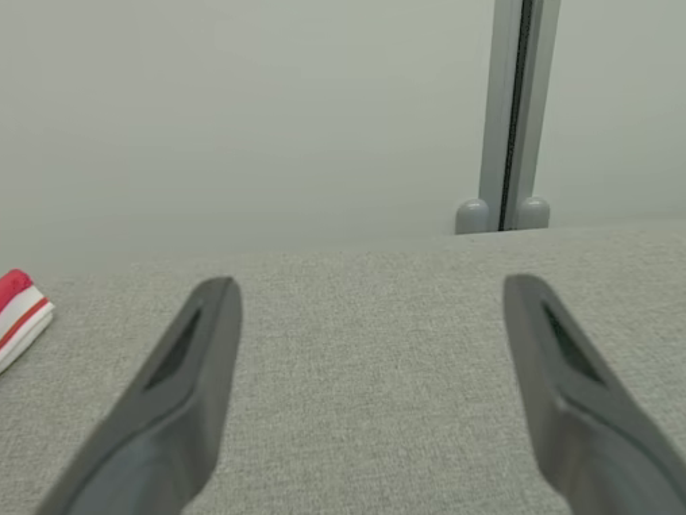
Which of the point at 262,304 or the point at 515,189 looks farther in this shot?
the point at 515,189

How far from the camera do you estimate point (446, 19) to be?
0.670m

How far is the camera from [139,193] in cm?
73.7

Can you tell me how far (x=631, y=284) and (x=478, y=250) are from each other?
0.098 m

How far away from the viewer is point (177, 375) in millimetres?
87

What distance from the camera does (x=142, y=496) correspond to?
0.239ft

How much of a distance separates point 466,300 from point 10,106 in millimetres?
537

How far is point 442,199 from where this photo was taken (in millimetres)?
773

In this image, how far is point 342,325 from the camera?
1.150 feet

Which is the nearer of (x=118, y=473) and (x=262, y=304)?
(x=118, y=473)

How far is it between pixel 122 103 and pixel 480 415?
1.776 feet

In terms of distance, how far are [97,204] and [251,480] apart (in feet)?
1.809

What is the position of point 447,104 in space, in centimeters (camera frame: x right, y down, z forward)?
(11.6, -16.7, 71.5)

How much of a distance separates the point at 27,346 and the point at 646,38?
2.172 ft

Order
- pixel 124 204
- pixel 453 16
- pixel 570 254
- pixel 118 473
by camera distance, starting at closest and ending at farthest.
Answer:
pixel 118 473 < pixel 570 254 < pixel 453 16 < pixel 124 204

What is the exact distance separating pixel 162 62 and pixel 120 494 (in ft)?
2.148

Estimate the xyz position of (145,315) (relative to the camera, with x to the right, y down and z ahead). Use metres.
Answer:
(-0.107, 0.032, 0.372)

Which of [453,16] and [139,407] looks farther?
[453,16]

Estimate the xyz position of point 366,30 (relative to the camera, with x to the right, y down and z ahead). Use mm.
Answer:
(26, -231, 669)

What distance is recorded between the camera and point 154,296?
1.291ft

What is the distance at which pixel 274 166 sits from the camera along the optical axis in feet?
2.406

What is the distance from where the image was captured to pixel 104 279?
0.419 m

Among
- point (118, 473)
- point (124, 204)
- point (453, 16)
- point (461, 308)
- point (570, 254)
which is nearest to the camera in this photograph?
point (118, 473)
